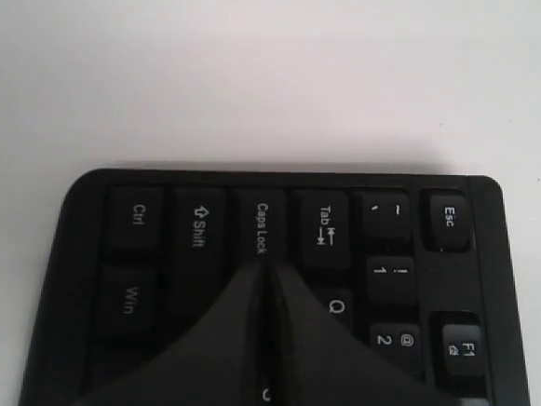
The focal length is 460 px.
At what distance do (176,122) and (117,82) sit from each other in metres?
0.027

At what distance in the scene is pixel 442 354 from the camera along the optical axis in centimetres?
13.1

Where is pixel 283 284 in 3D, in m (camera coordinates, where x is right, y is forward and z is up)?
(0.003, 0.100, -0.018)

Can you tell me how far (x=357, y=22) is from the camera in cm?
18.3

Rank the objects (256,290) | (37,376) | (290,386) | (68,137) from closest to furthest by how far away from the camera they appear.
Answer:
(290,386)
(256,290)
(37,376)
(68,137)

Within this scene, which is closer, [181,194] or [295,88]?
[181,194]

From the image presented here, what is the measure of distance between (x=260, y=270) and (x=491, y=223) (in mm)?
81

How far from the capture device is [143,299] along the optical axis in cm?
13.2

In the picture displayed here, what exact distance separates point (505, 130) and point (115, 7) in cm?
15.7

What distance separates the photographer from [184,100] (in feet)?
0.554

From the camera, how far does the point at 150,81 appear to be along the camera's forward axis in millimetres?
170

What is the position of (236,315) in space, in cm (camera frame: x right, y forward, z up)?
(-0.6, 8.6, -2.1)

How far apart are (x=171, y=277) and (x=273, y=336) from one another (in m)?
0.048

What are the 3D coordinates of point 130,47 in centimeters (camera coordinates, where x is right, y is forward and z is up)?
(-5.3, 17.2, 5.9)

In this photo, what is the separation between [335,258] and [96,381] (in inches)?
2.95

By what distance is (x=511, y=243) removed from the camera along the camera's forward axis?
0.166m

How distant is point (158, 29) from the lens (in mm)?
175

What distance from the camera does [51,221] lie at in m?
0.154

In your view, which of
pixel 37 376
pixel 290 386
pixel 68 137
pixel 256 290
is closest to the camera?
pixel 290 386

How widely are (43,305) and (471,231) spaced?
0.130 meters

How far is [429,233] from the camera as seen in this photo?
14.1 cm

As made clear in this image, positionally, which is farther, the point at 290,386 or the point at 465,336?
the point at 465,336

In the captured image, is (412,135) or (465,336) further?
(412,135)
